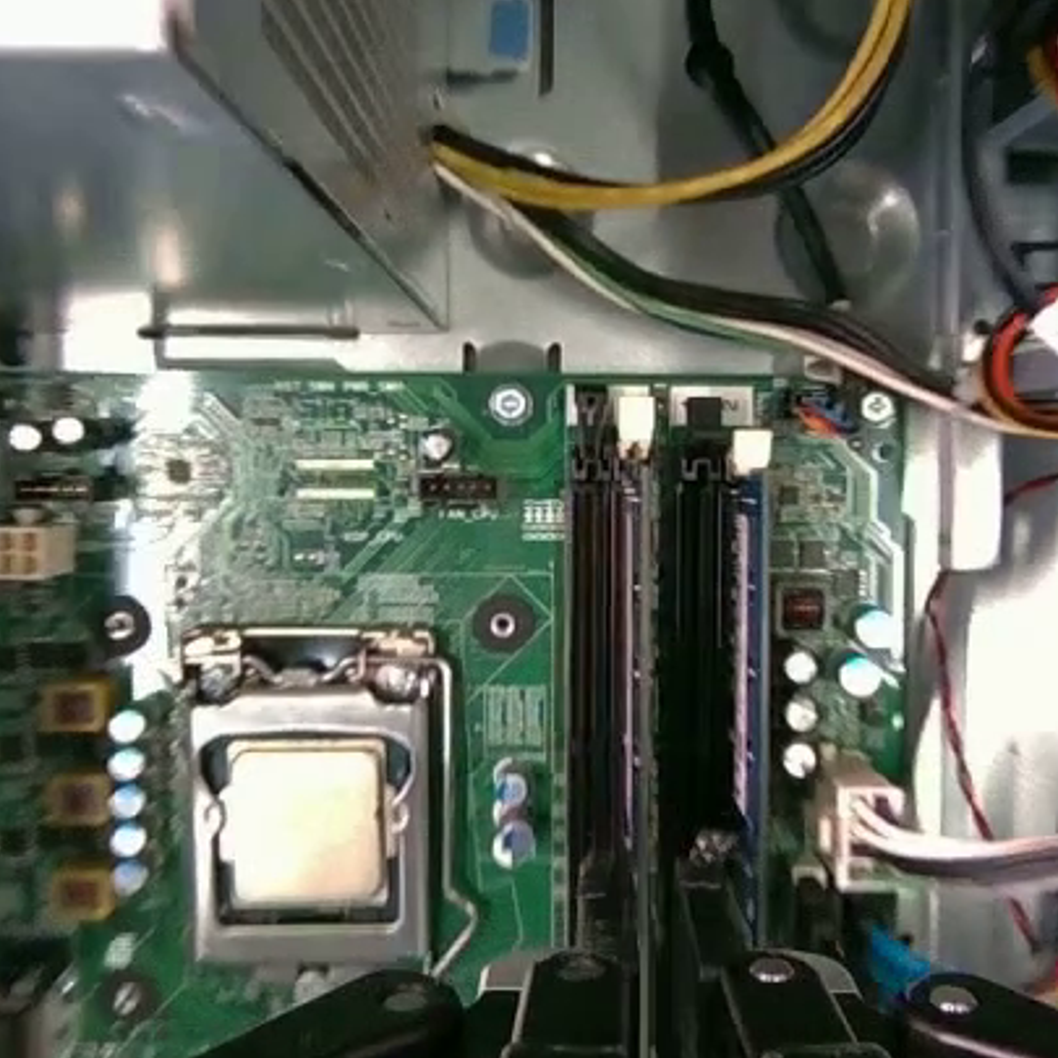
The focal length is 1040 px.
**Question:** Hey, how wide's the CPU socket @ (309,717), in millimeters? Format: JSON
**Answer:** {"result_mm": 45}

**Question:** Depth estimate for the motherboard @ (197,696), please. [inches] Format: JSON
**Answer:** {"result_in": 7.9}

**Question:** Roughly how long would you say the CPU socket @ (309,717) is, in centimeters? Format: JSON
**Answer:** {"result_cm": 6.5}

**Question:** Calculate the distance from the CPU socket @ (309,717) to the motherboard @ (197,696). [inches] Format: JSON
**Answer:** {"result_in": 0.9}

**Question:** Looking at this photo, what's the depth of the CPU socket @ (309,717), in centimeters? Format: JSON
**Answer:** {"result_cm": 20.1}

